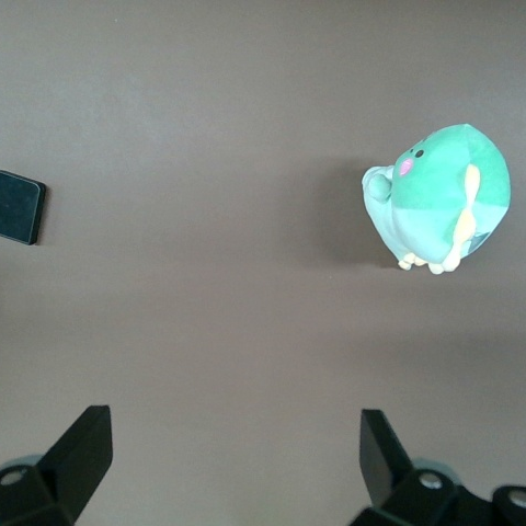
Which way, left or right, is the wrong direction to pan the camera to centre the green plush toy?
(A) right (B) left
(B)
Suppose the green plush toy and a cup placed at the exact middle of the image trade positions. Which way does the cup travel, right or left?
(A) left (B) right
(B)
